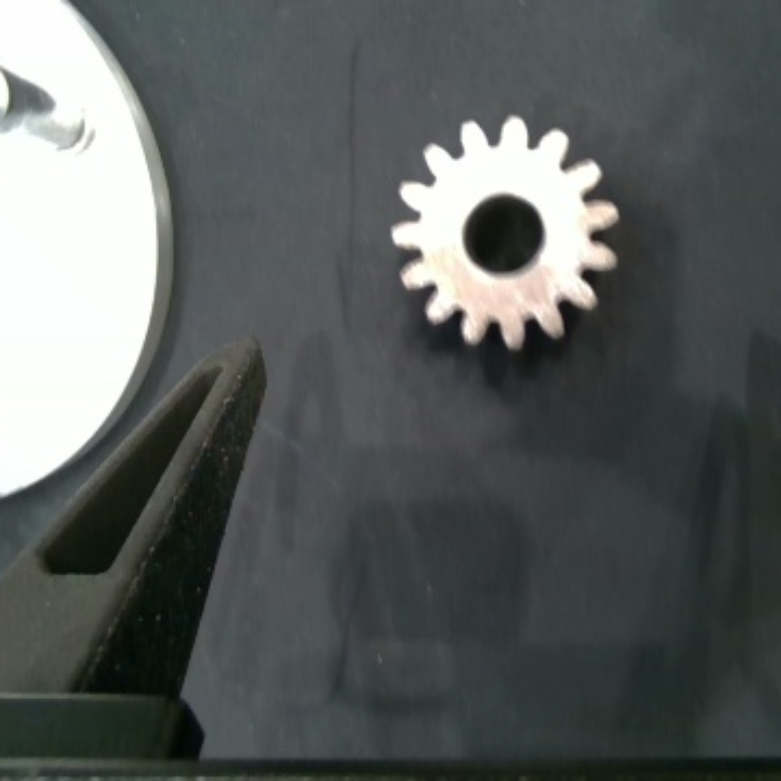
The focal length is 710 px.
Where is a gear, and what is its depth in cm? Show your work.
Location: (510, 181)
Endpoints: (500, 330), (510, 118)
Span in pixels = √((510 − 500)² + (330 − 118)²) = 212 px
Real span ≈ 4.0 cm
Distance from the camera = focal length × real span ÷ span in pixels = 710 × 4.0 ÷ 212 = 13.4 cm
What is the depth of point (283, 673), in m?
0.18
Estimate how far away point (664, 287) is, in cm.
15.6
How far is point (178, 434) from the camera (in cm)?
10.1
